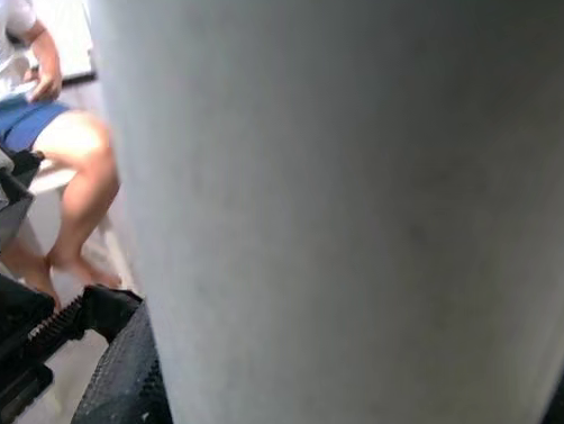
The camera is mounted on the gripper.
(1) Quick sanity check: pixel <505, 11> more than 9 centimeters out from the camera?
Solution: No
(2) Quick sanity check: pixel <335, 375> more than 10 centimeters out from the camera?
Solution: No
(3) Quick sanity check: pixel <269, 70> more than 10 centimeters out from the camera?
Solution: No
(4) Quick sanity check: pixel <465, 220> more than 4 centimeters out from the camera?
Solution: Yes
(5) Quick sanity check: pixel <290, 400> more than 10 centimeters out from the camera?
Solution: No
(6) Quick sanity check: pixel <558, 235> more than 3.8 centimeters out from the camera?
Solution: Yes
